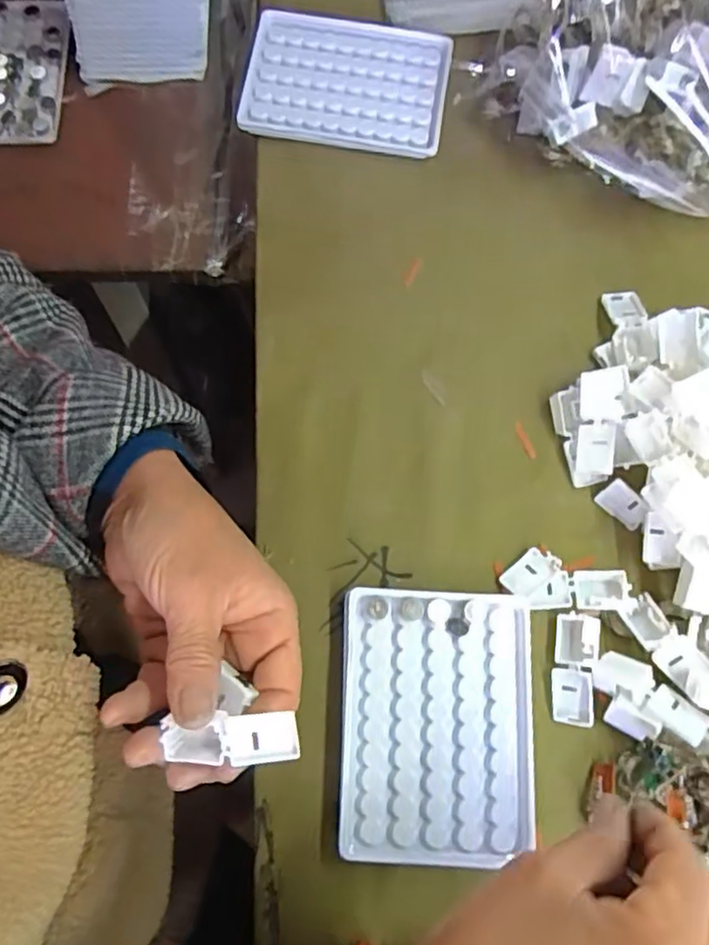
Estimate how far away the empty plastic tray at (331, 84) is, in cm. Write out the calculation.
Edges: (246, 72), (444, 102)
Physical span ≈ 13.1 cm
Span in the image = √((444 - 246)² + (102 - 72)²) = 200 px
Focal length ≈ 650 px
Depth = focal length · physical span / span in the image = 650 · 13.1 / 200 = 42.6 cm
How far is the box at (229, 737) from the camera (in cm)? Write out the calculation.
Edges: (160, 741), (299, 741)
Physical span ≈ 5.6 cm
Span in the image = 299 - 160 = 139 px
Depth = focal length · physical span / span in the image = 650 · 5.6 / 139 = 26.2 cm
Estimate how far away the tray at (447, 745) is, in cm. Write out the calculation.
Edges: (435, 592), (435, 867)
Physical span ≈ 14.1 cm
Span in the image = 867 - 592 = 275 px
Depth = focal length · physical span / span in the image = 650 · 14.1 / 275 = 33.3 cm
